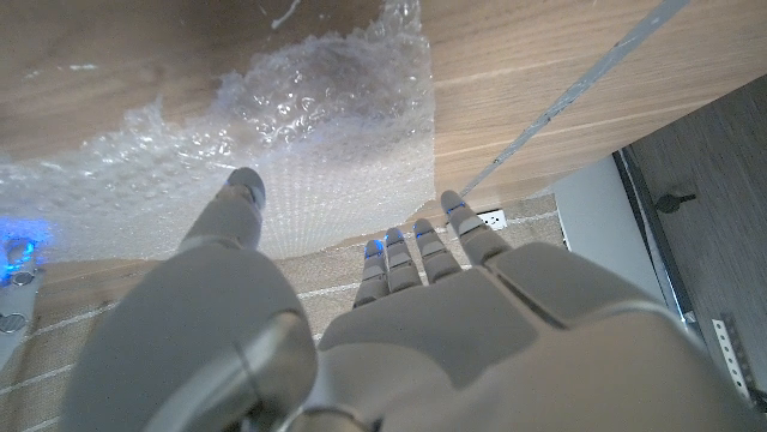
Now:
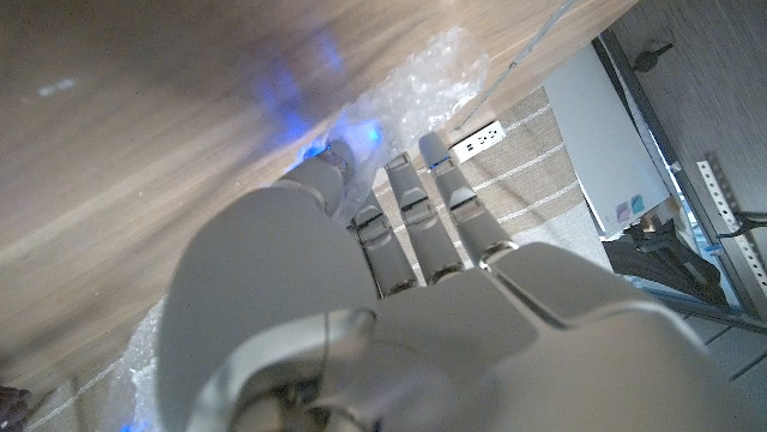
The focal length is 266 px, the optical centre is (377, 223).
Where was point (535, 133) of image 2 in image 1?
[537, 233]
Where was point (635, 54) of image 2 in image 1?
[658, 194]
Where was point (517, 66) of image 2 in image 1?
[502, 164]
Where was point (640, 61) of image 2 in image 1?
[663, 202]
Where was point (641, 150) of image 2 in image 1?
[655, 288]
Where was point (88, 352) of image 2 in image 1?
[56, 291]
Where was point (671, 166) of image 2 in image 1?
[685, 314]
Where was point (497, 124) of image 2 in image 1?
[501, 213]
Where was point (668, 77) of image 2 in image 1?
[689, 225]
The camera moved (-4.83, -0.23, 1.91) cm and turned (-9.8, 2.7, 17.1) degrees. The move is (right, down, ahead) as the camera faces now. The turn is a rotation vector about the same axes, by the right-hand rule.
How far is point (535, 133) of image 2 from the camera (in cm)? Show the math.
Match in image 1: (537, 233)
Lens distortion: small, but non-square pixels can throw off triangulation
Estimated depth ≈ 76.9 cm
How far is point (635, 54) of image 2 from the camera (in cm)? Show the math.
Match in image 1: (658, 194)
Lens distortion: small, but non-square pixels can throw off triangulation
Estimated depth ≈ 135.4 cm
